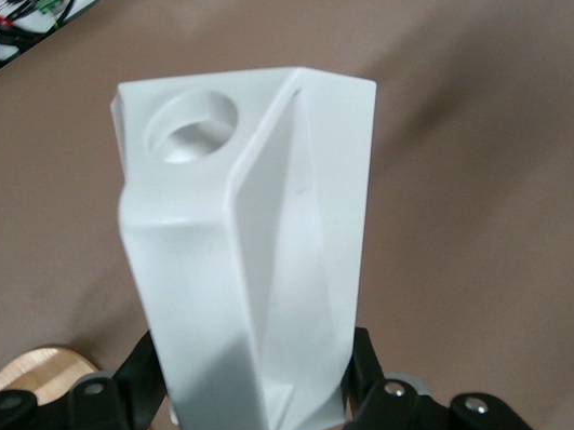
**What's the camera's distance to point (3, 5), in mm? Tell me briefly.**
That's 521 mm.

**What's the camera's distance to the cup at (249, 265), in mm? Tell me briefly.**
That's 89 mm.

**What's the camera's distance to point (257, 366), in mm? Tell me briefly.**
That's 101 mm.

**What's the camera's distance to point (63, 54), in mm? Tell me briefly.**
That's 535 mm.

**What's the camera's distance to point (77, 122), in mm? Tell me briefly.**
That's 532 mm.

